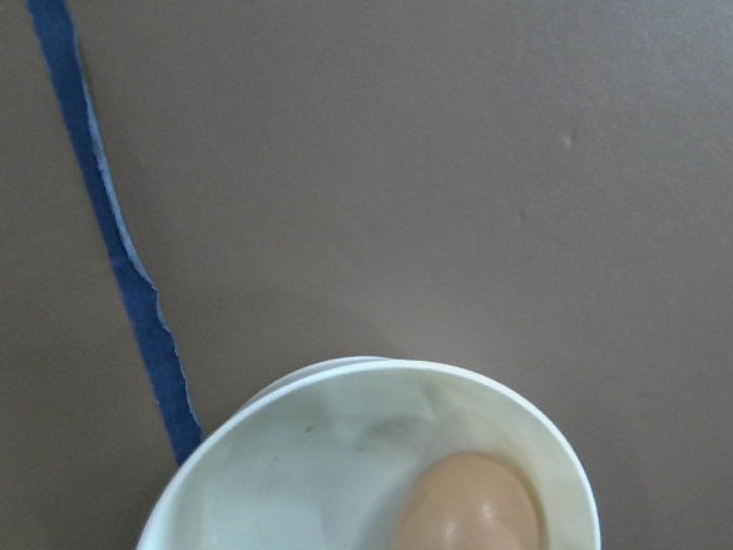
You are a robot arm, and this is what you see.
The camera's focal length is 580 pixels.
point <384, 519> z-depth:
18.8 centimetres
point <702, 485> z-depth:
21.7 centimetres
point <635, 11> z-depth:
18.9 centimetres
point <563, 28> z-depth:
18.5 centimetres
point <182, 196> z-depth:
16.9 centimetres
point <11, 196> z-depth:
15.9 centimetres
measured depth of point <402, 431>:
18.5 centimetres
